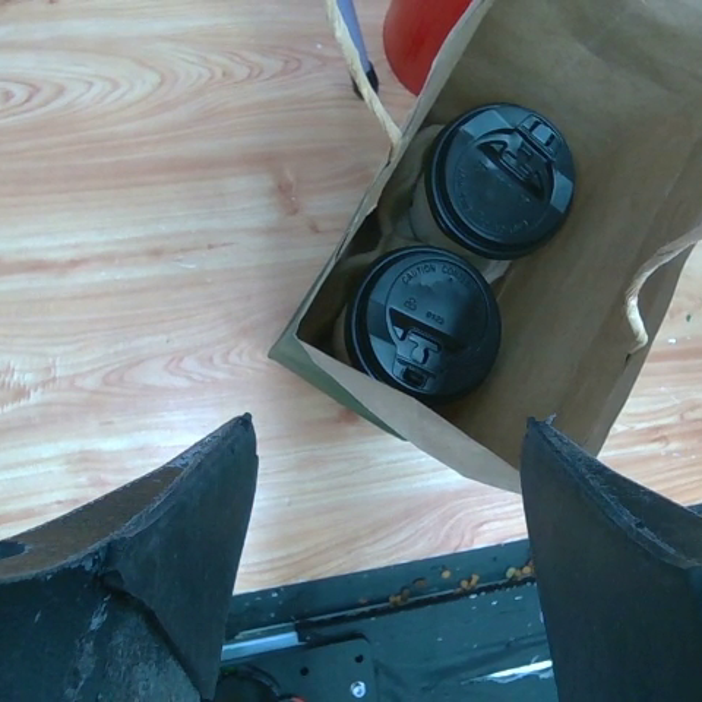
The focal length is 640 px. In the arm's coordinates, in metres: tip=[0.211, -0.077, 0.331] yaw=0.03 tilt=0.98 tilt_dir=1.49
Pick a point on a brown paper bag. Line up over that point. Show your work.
Brown paper bag: at (653, 73)
Where the gripper would land: (313, 414)
Error right in the image: about 0.146 m
Error up in the image: about 0.168 m
Image right, in the arm's axes = (cos(yaw), sin(yaw)) = (cos(0.03), sin(0.03)) = (1.000, 0.030)
Image up, in the arm's axes = (-sin(yaw), cos(yaw)) = (-0.030, 1.000)
Move = error right * image right + error up * image up = 0.146 * (1.000, 0.030) + 0.168 * (-0.030, 1.000) = (0.141, 0.172) m
New position = tip + move = (0.211, -0.077) + (0.141, 0.172) = (0.352, 0.095) m
Length of the move = sqrt(0.141^2 + 0.172^2) = 0.222 m
Lined up to begin with (within 0.02 m)? 0.222 >= 0.02, so no
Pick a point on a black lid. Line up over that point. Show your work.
Black lid: at (423, 307)
Where the gripper would land: (313, 414)
Error right in the image: about 0.050 m
Error up in the image: about 0.061 m
Image right, in the arm's axes = (cos(yaw), sin(yaw)) = (cos(0.03), sin(0.03)) = (1.000, 0.030)
Image up, in the arm's axes = (-sin(yaw), cos(yaw)) = (-0.030, 1.000)
Move = error right * image right + error up * image up = 0.050 * (1.000, 0.030) + 0.061 * (-0.030, 1.000) = (0.048, 0.062) m
New position = tip + move = (0.211, -0.077) + (0.048, 0.062) = (0.259, -0.015) m
Length of the move = sqrt(0.048^2 + 0.062^2) = 0.078 m
Lined up to begin with (within 0.02 m)? 0.078 >= 0.02, so no
